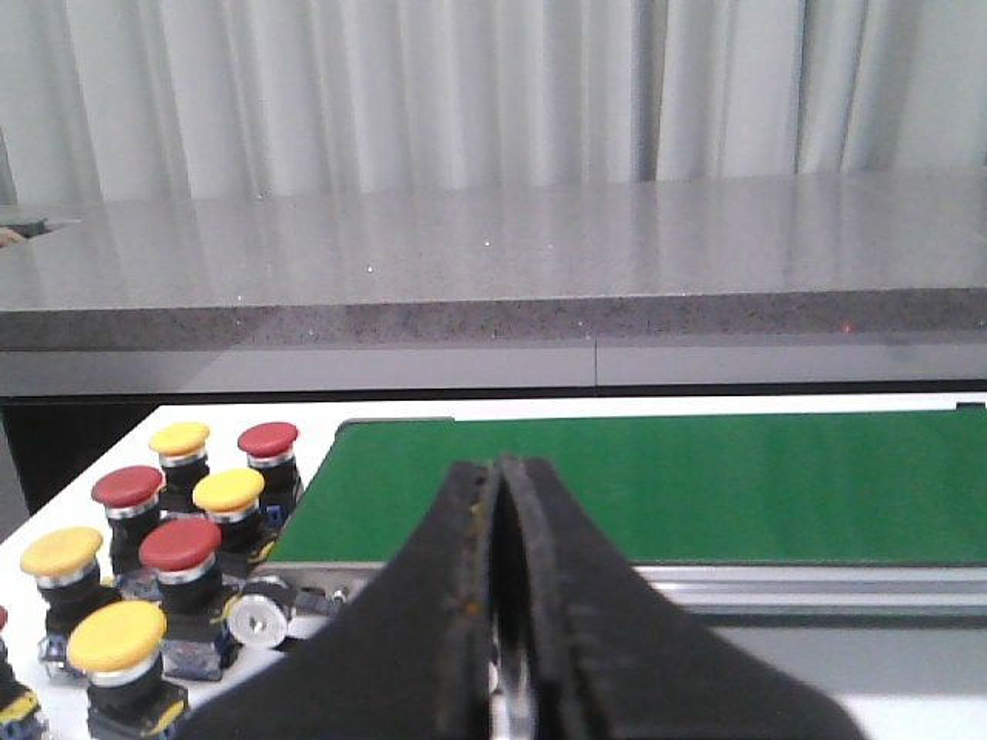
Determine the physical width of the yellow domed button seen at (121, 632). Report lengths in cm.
approx. 3.7 cm
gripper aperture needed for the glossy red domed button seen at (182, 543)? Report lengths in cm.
approx. 3.7 cm
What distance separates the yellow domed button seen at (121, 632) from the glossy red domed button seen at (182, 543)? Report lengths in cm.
approx. 6.2 cm
